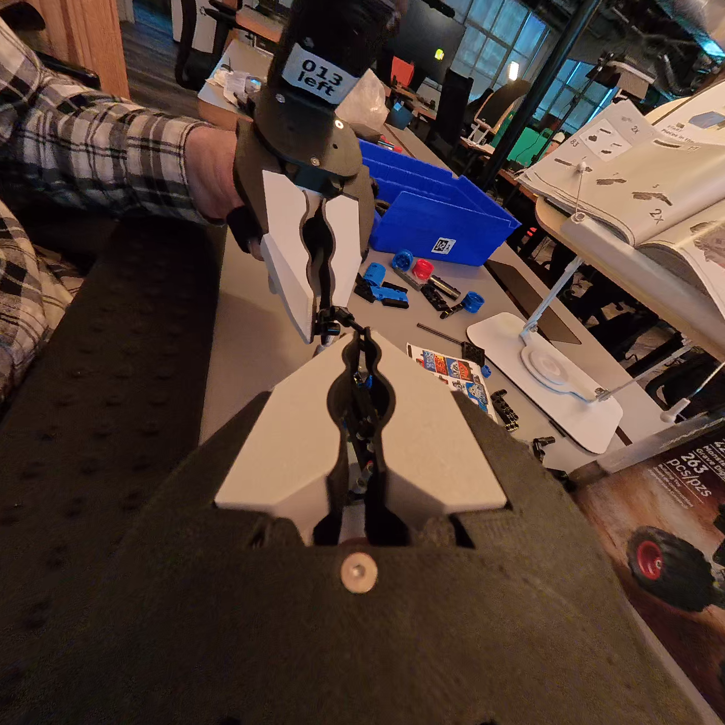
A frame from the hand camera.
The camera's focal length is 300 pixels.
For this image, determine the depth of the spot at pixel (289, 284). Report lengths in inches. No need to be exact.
7 inches
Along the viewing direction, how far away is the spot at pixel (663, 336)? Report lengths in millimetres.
2404 millimetres
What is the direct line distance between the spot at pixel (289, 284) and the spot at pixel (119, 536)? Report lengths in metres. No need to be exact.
0.16 metres
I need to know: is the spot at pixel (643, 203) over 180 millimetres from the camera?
Yes
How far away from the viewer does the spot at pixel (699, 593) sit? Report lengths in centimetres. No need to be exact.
21 centimetres
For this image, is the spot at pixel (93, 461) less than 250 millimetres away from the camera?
Yes
